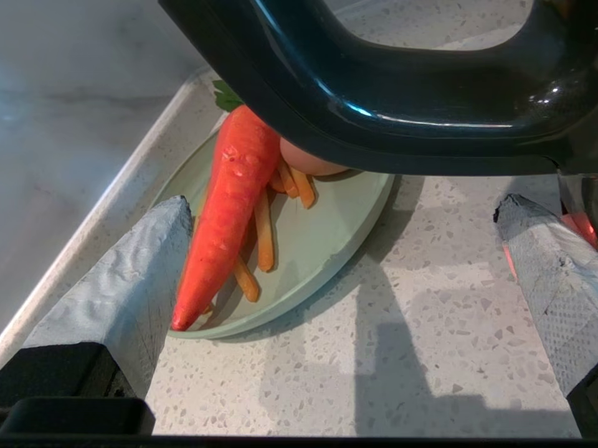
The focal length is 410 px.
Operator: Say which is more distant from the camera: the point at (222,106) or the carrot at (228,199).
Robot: The point at (222,106)
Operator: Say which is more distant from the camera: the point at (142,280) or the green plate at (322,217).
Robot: The green plate at (322,217)
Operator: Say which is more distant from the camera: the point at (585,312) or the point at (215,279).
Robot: The point at (215,279)
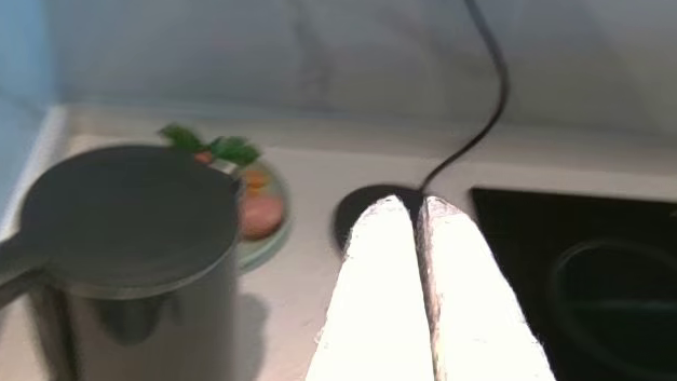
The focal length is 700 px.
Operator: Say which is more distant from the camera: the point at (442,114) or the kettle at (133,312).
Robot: The point at (442,114)
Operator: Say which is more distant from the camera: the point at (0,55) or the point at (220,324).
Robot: The point at (0,55)
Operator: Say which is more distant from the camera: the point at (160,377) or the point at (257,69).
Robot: The point at (257,69)
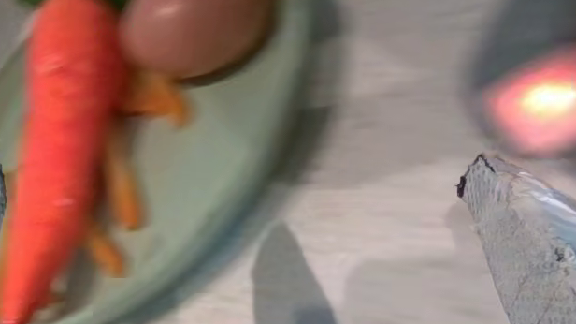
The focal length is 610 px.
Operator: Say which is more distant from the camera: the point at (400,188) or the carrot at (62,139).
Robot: The carrot at (62,139)
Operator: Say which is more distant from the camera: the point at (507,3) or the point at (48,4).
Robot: The point at (48,4)
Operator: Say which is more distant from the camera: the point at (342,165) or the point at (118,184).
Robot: The point at (118,184)
